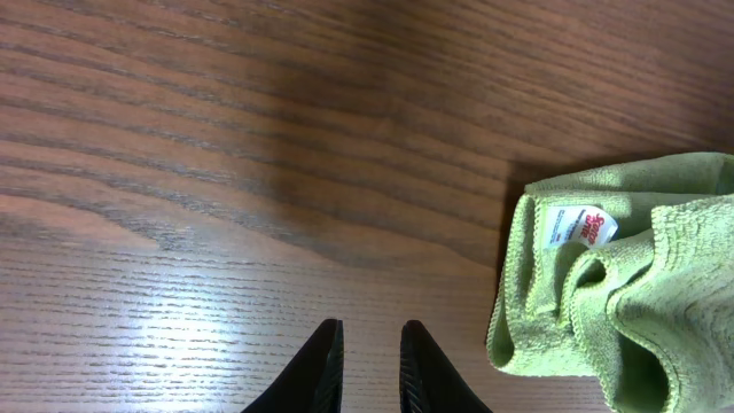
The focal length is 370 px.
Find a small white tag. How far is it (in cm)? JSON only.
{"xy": [577, 224], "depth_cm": 16.7}
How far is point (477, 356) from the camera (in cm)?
19.8
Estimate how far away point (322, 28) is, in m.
0.159
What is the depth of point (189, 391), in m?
0.165
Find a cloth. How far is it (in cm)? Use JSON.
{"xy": [615, 310], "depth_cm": 17.7}
